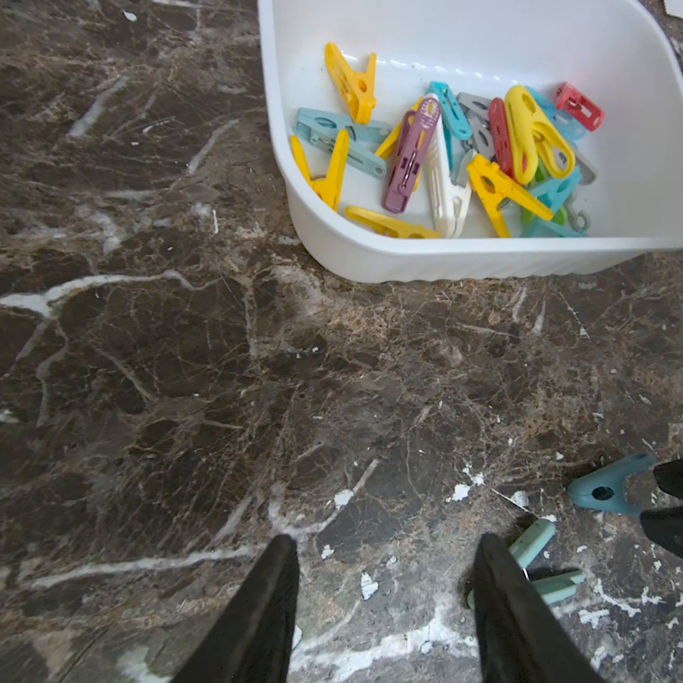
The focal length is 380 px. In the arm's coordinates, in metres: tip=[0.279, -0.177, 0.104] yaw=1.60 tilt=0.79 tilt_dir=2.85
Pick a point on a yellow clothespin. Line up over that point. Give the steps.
Yellow clothespin: at (493, 186)
Spot straight below the gripper: (325, 510)
Gap right in the image ~ 0.089 m
Gap up in the image ~ 0.165 m
Image right, in the arm's axes = (cos(yaw), sin(yaw)) = (cos(1.60), sin(1.60)) = (-0.029, 1.000)
Image up, in the arm's axes = (-sin(yaw), cos(yaw)) = (-1.000, -0.029)
Move = gap right * image right + gap up * image up = 0.089 * (-0.029, 1.000) + 0.165 * (-1.000, -0.029) = (-0.168, 0.084) m
New position = tip + move = (0.279, -0.177) + (-0.168, 0.084) = (0.111, -0.093) m
Length of the move = sqrt((-0.168)**2 + 0.084**2) = 0.188 m
Already lined up (within 0.02 m)? 0.188 >= 0.02, so no
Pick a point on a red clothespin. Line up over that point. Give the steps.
Red clothespin: at (569, 101)
Spot straight below the gripper: (325, 510)
Gap right in the image ~ 0.154 m
Gap up in the image ~ 0.241 m
Image right, in the arm's axes = (cos(yaw), sin(yaw)) = (cos(1.60), sin(1.60)) = (-0.029, 1.000)
Image up, in the arm's axes = (-sin(yaw), cos(yaw)) = (-1.000, -0.029)
Move = gap right * image right + gap up * image up = 0.154 * (-0.029, 1.000) + 0.241 * (-1.000, -0.029) = (-0.245, 0.147) m
New position = tip + move = (0.279, -0.177) + (-0.245, 0.147) = (0.034, -0.030) m
Length of the move = sqrt((-0.245)**2 + 0.147**2) = 0.286 m
Already lined up (within 0.02 m)? 0.286 >= 0.02, so no
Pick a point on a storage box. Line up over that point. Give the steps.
Storage box: at (486, 46)
Spot straight below the gripper: (325, 510)
Gap right in the image ~ 0.092 m
Gap up in the image ~ 0.263 m
Image right, in the arm's axes = (cos(yaw), sin(yaw)) = (cos(1.60), sin(1.60)) = (-0.029, 1.000)
Image up, in the arm's axes = (-sin(yaw), cos(yaw)) = (-1.000, -0.029)
Move = gap right * image right + gap up * image up = 0.092 * (-0.029, 1.000) + 0.263 * (-1.000, -0.029) = (-0.266, 0.084) m
New position = tip + move = (0.279, -0.177) + (-0.266, 0.084) = (0.013, -0.093) m
Length of the move = sqrt((-0.266)**2 + 0.084**2) = 0.279 m
Already lined up (within 0.02 m)? 0.279 >= 0.02, so no
